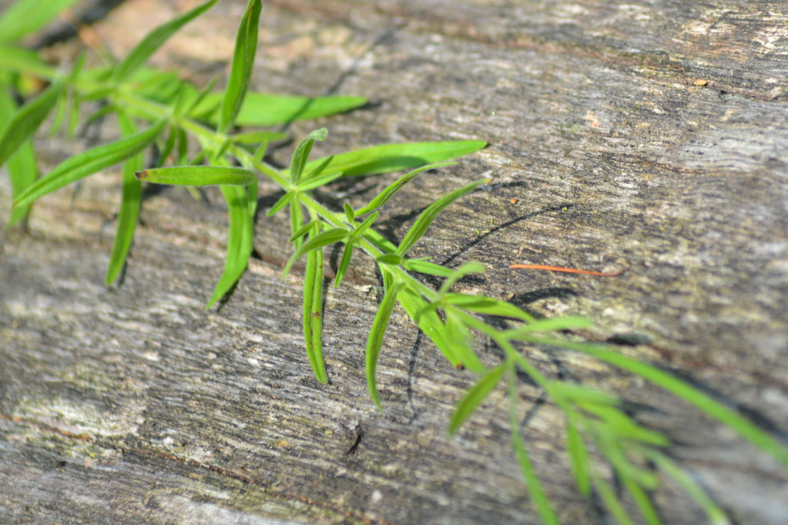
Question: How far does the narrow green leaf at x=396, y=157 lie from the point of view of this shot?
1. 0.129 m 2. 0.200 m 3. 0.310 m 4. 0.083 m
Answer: 1

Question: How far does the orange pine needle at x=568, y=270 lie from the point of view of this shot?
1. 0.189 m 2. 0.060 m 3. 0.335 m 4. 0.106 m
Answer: 4

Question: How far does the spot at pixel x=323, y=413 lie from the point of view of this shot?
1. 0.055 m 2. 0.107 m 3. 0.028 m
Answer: 2

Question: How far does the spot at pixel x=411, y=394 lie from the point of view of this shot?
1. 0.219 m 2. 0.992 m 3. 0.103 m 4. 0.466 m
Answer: 3

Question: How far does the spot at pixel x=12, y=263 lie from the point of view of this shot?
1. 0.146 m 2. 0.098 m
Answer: 1

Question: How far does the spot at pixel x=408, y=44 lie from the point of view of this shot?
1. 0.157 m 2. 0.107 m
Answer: 1

